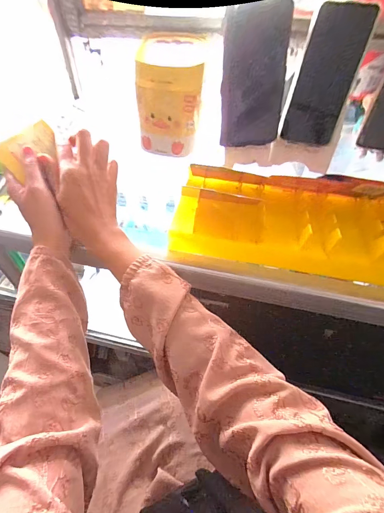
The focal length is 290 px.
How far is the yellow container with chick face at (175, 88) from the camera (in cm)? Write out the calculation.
Opposite edges: (173, 34), (159, 155)
Actual span across the line of sight ~ 18.9 cm
Span in the image = sqrt((173 - 159)**2 + (155 - 34)**2) = 122 px
Distance = focal length * actual span / span in the image = 290 * 18.9 / 122 = 44.9 cm
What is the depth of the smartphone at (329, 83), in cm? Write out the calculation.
Opposite edges: (352, 1), (300, 144)
Actual span across the line of sight ~ 21.0 cm
Span in the image = sqrt((352 - 300)**2 + (144 - 1)**2) = 152 px
Distance = focal length * actual span / span in the image = 290 * 21.0 / 152 = 40.1 cm
